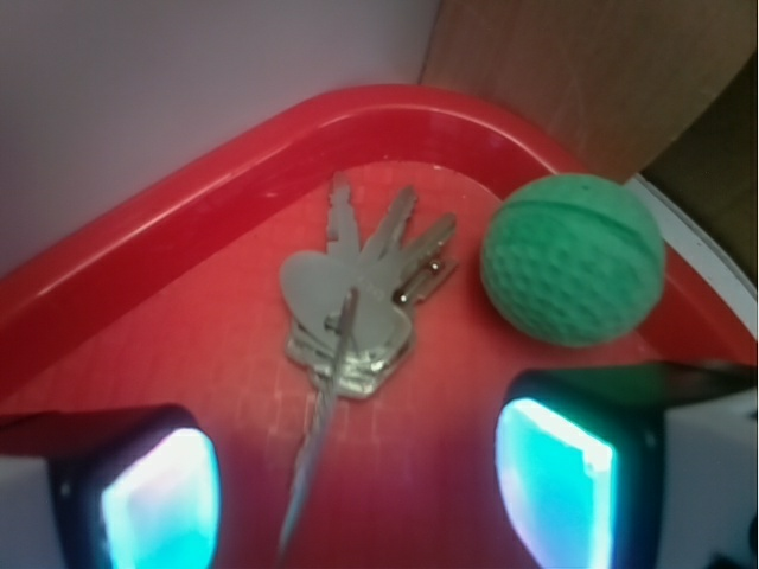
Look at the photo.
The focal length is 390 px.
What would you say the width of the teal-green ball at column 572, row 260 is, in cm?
3.8 centimeters, roughly.

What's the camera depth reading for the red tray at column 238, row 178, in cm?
Looks like 10.2 centimeters.

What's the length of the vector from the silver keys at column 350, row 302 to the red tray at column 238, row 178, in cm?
4.4 centimeters or so.

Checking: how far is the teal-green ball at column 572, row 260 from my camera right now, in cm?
The camera is 7.6 centimeters from the teal-green ball at column 572, row 260.

